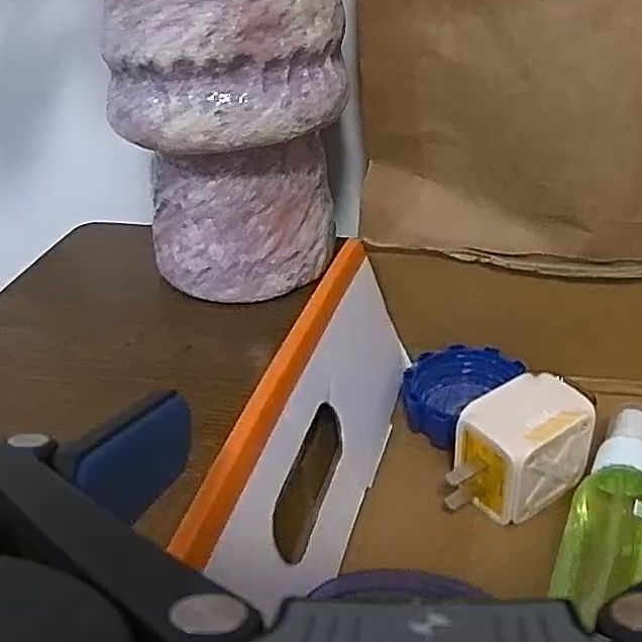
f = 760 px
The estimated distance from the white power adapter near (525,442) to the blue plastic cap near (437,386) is 0.066m.
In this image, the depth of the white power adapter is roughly 0.247m.
